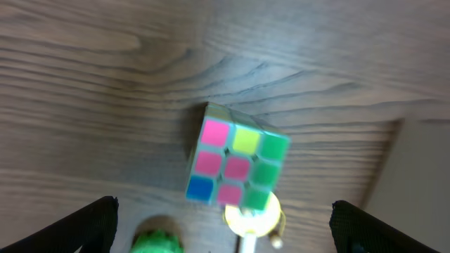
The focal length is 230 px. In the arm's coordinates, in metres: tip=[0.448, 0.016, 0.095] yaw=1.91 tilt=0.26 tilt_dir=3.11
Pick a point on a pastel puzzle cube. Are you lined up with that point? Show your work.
Pastel puzzle cube: at (240, 151)
Spot straight below the gripper: (217, 165)
Gap right in the picture ~ 0.015 m
Gap up in the picture ~ 0.009 m
Picture right, in the arm's axes = (cos(yaw), sin(yaw)) = (cos(1.91), sin(1.91)) = (-0.333, 0.943)
Picture up, in the arm's axes = (-sin(yaw), cos(yaw)) = (-0.943, -0.333)
Move = gap right * picture right + gap up * picture up = 0.015 * (-0.333, 0.943) + 0.009 * (-0.943, -0.333) = (-0.013, 0.011) m
Goal = tip + move = (0.448, 0.016) + (-0.013, 0.011) = (0.435, 0.027) m
Distance to move = sqrt((-0.013)**2 + 0.011**2) = 0.017 m
Lined up (within 0.02 m)? 0.017 < 0.02, so yes
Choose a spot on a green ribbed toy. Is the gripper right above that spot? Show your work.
Green ribbed toy: at (155, 242)
Spot straight below the gripper: (217, 165)
Gap right in the picture ~ -0.050 m
Gap up in the picture ~ -0.087 m
Picture right, in the arm's axes = (cos(yaw), sin(yaw)) = (cos(1.91), sin(1.91)) = (-0.333, 0.943)
Picture up, in the arm's axes = (-sin(yaw), cos(yaw)) = (-0.943, -0.333)
Move = gap right * picture right + gap up * picture up = -0.050 * (-0.333, 0.943) + (-0.087) * (-0.943, -0.333) = (0.099, -0.018) m
Goal = tip + move = (0.448, 0.016) + (0.099, -0.018) = (0.547, -0.002) m
Distance to move = sqrt(0.099**2 + (-0.018)**2) = 0.101 m
Lined up (within 0.02 m)? 0.101 >= 0.02, so no
